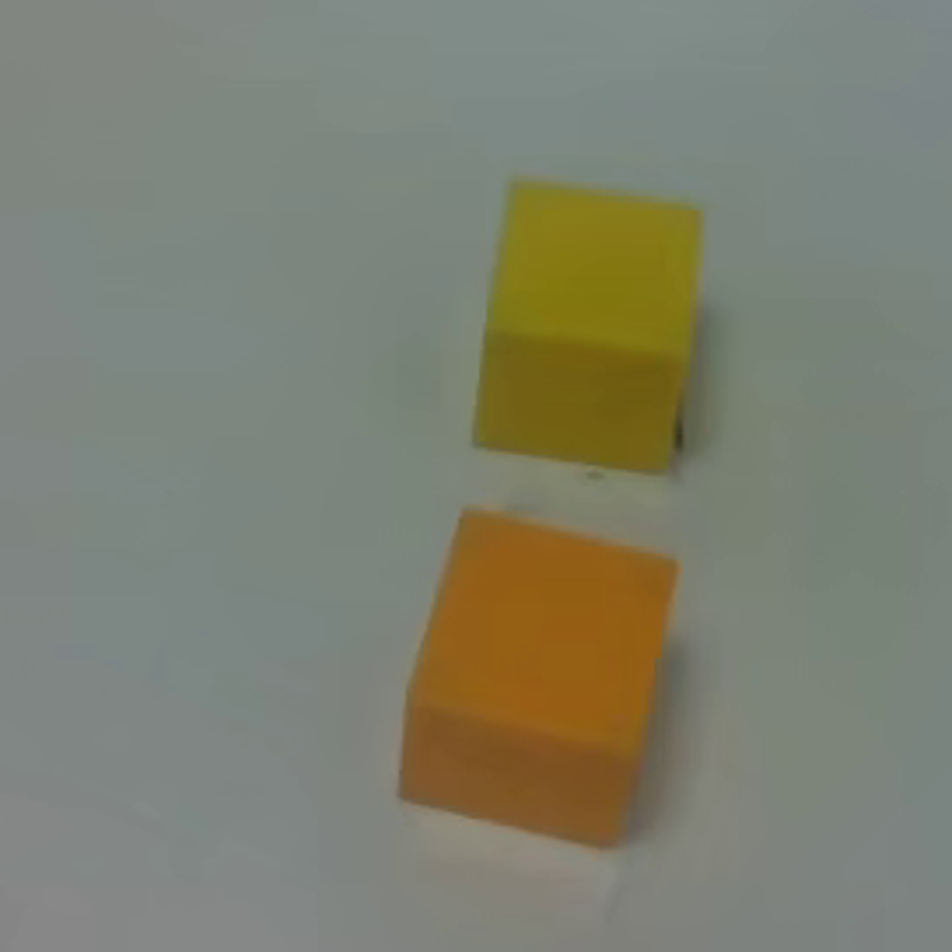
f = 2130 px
<question>teleop here, will the yellow cube at pixel x=589, y=313 fit between the pads at 1.8 centimetres open? Answer in JSON.</question>
<answer>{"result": false}</answer>
<question>distance camera the yellow cube at pixel x=589, y=313
Answer in cm. Roughly is fine. Answer in JSON.</question>
<answer>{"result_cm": 41}</answer>
